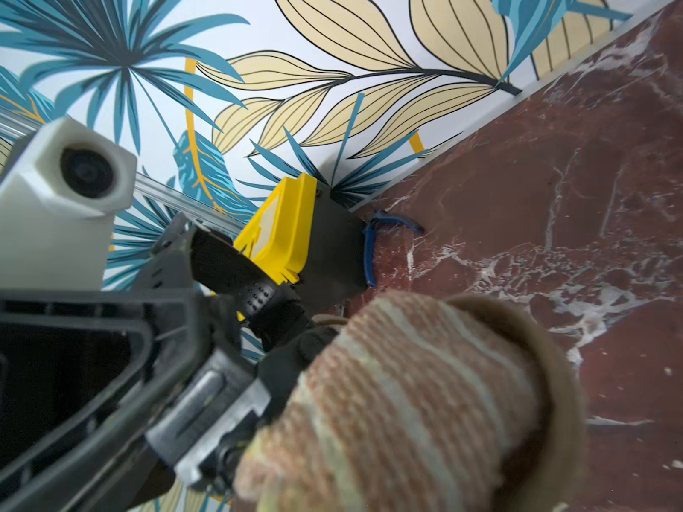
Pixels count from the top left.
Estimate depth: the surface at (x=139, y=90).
19.4 inches
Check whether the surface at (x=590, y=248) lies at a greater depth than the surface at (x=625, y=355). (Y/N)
Y
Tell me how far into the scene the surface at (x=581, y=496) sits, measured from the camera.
8.3 inches
